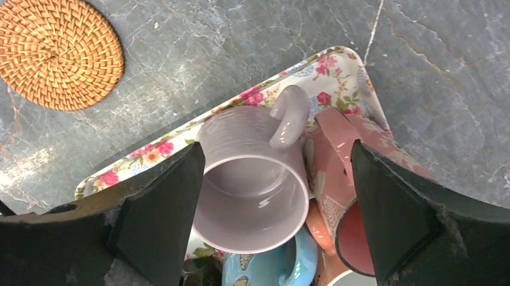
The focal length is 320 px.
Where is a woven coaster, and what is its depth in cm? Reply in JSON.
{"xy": [53, 40], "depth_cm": 25.1}
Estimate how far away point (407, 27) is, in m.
0.29
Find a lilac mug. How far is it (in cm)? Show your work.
Location: (250, 215)
Opposite edges: (250, 253), (251, 106)
Apparent span = sqrt((251 - 250)^2 + (253 - 106)^2) = 147 px
Physical span: about 12.1 cm
Depth = focal length * physical span / apparent span = 320 * 12.1 / 147 = 26.3 cm
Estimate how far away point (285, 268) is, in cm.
25.9
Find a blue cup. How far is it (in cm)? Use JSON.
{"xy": [280, 267], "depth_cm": 26.2}
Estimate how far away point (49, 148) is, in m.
0.29
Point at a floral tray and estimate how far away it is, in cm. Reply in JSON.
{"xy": [330, 74], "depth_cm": 29.2}
